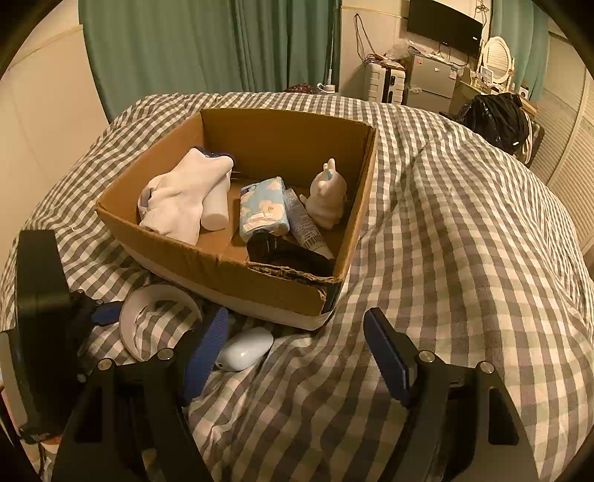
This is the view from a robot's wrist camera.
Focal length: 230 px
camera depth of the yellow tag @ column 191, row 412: not in this picture
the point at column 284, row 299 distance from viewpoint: 5 inches
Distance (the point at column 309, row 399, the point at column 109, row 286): 8 inches
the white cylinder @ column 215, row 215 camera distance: 9 inches
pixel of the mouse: column 245, row 349
